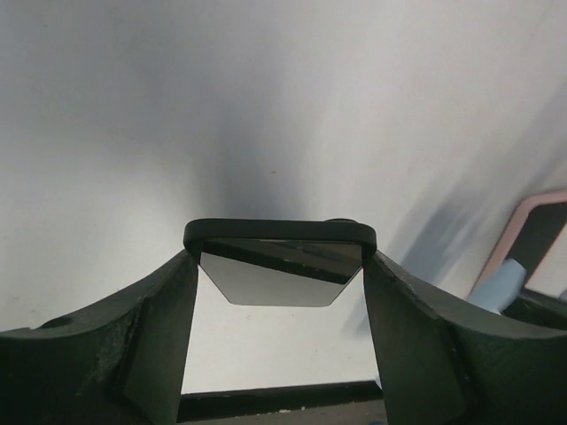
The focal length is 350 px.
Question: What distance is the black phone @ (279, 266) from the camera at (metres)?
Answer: 0.143 m, roughly.

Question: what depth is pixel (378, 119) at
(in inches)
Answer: Its depth is about 8.3 in.

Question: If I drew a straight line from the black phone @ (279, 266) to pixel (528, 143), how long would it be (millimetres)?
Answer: Best guess: 250 mm.

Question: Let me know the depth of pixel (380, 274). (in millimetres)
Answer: I'd say 122 mm.

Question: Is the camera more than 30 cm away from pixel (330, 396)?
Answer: yes

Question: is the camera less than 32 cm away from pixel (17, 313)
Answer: yes

